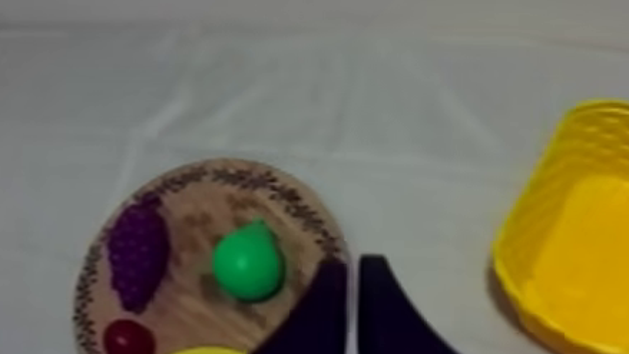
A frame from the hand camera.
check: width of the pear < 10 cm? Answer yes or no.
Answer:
yes
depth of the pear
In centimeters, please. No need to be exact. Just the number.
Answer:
48
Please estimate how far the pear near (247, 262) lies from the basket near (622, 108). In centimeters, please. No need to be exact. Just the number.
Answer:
36
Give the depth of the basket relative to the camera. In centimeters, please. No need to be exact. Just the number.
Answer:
45
